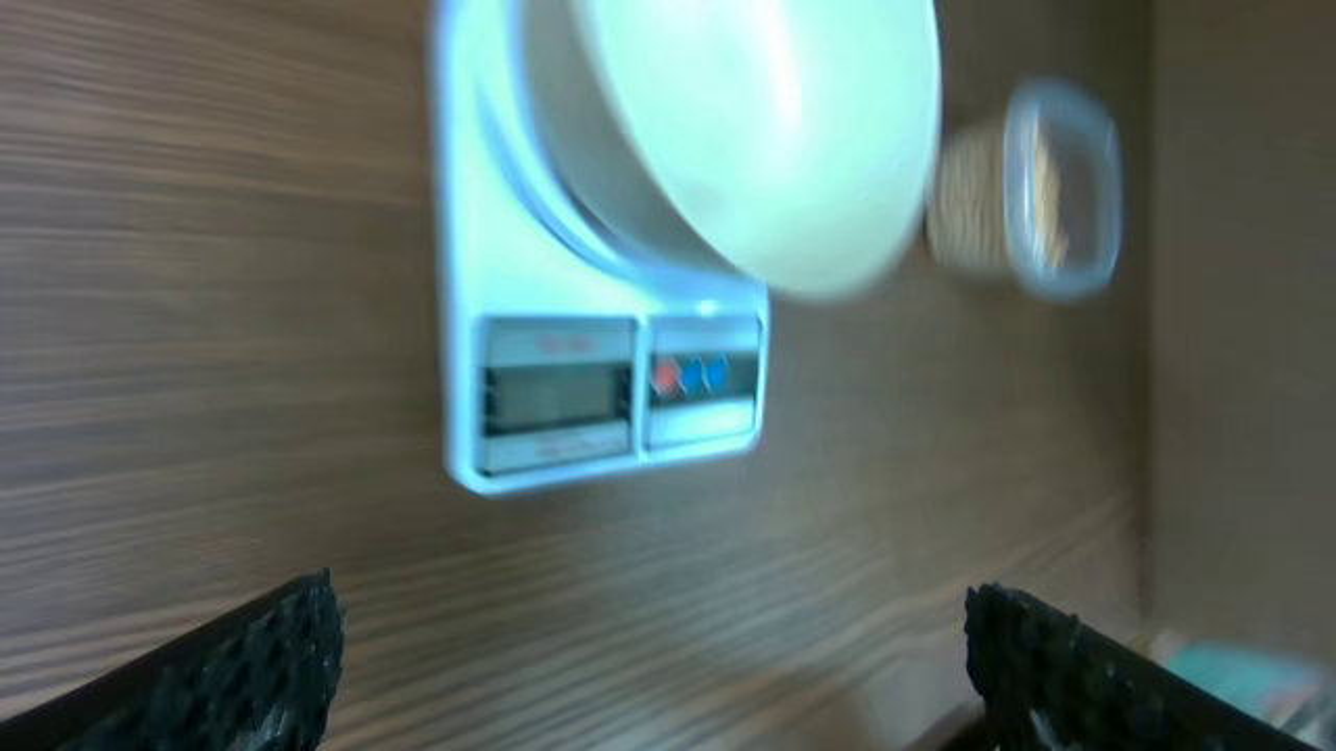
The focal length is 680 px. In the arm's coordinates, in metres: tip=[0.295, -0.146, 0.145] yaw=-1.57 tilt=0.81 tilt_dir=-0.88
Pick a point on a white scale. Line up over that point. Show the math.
White scale: pixel (606, 345)
Spot straight below the gripper: (356, 485)
Gap right in the image ≈ 0.084 m
Gap up in the image ≈ 0.049 m
Image right, in the arm's axes = (cos(yaw), sin(yaw)) = (cos(-1.57), sin(-1.57)) = (0.001, -1.000)
Image up, in the arm's axes = (-sin(yaw), cos(yaw)) = (1.000, 0.001)
Move = gap right × image right + gap up × image up = 0.084 × (0.001, -1.000) + 0.049 × (1.000, 0.001) = (0.049, -0.084) m
Target = tip + move = (0.295, -0.146) + (0.049, -0.084) = (0.344, -0.230) m
Length of the move = √(0.049² + (-0.084)²) = 0.097 m
Lined up before the move (within 0.02 m)? 0.097 ≥ 0.02, so no
